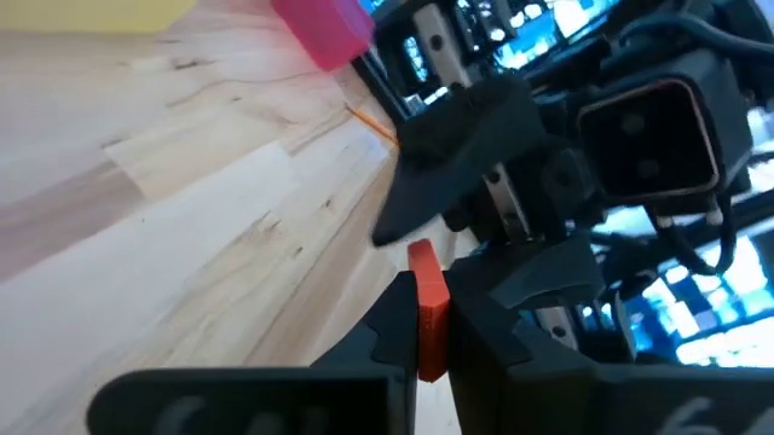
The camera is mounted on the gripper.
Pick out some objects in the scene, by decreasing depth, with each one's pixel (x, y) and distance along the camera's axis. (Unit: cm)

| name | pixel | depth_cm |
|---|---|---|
| orange stick | [362, 116] | 54.2 |
| pink block | [333, 33] | 48.7 |

